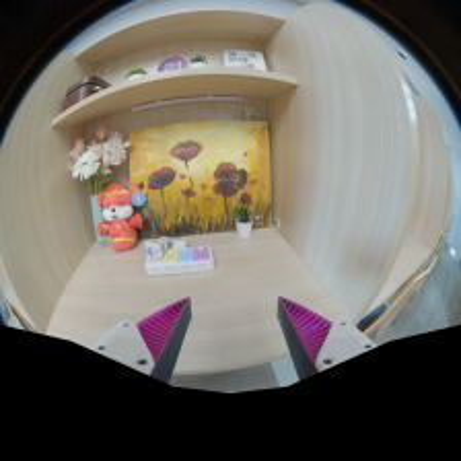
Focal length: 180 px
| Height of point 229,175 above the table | 19.9 cm |
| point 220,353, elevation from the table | 0.0 cm |
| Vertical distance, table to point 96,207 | 16.1 cm |
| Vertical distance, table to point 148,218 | 7.9 cm |
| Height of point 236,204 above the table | 9.9 cm |
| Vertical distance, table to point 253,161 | 24.6 cm |
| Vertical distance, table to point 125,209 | 14.2 cm |
